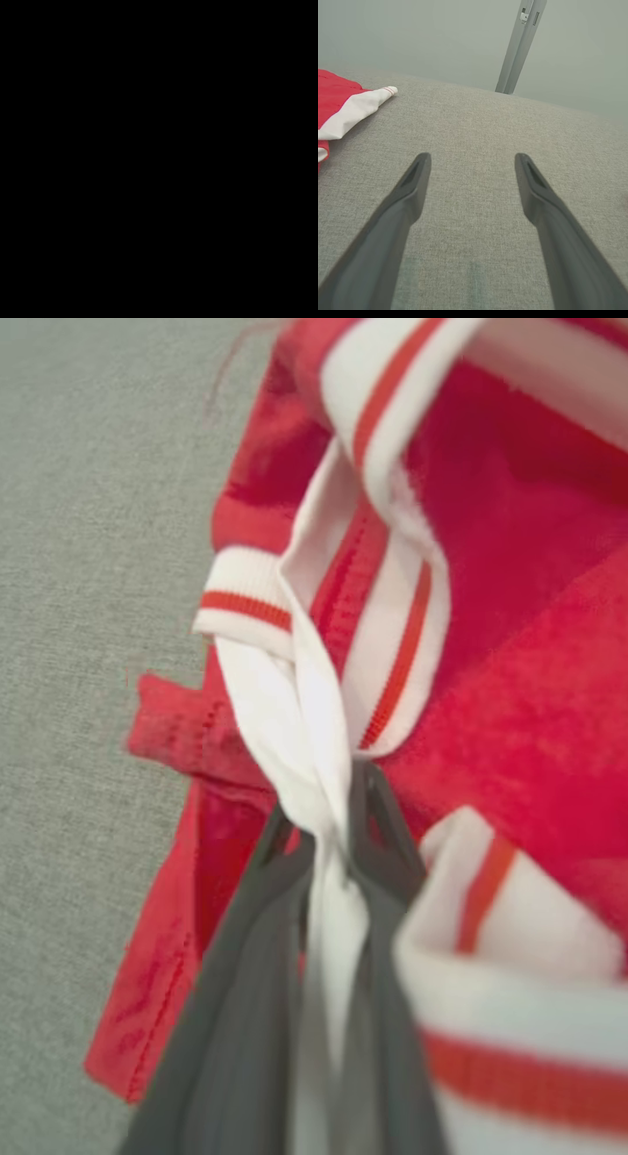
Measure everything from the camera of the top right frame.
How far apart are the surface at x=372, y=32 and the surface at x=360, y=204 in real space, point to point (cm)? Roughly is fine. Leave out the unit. 59
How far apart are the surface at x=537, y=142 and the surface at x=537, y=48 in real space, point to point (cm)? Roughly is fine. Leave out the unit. 47
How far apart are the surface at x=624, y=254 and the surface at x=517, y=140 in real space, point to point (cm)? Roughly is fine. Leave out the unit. 16
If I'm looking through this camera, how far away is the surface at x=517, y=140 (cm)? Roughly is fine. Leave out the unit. 28
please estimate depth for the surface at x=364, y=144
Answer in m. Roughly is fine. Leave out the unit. 0.21
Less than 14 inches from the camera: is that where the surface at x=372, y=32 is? no
